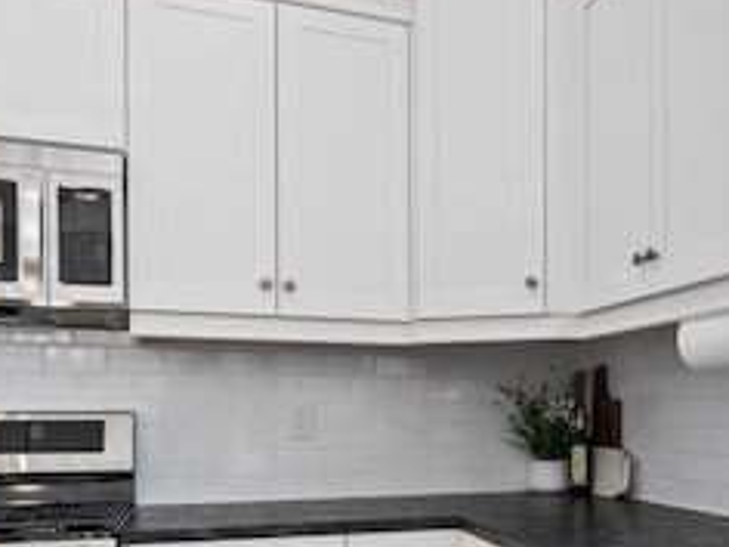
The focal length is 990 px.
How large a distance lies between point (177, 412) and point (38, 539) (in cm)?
76

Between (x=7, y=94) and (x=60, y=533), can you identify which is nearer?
(x=60, y=533)

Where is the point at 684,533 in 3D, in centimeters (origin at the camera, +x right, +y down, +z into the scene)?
(70, 57, 207)

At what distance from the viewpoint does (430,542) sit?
2.55 metres

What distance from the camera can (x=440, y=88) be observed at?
292 centimetres

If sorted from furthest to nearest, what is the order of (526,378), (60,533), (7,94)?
(526,378) → (7,94) → (60,533)

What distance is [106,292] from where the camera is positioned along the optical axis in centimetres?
272

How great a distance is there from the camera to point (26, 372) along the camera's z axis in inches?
118

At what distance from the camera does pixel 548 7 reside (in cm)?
278

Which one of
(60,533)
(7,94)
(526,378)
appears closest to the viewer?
(60,533)

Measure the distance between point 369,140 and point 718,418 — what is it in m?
1.25

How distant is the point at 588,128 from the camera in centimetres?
262

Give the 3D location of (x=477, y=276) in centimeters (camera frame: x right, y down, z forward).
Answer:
(32, 1, 280)

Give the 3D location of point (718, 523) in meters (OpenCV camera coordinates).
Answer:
(0.83, 0.59, 2.21)

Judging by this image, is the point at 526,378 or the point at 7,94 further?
the point at 526,378

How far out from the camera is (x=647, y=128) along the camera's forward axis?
2.26 m

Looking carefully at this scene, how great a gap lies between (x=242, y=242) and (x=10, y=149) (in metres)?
0.56

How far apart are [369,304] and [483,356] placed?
0.55 meters

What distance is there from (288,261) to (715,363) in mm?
1294

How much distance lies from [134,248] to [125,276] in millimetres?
78

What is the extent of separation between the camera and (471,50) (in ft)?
9.44

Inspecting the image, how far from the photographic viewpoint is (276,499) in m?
3.05
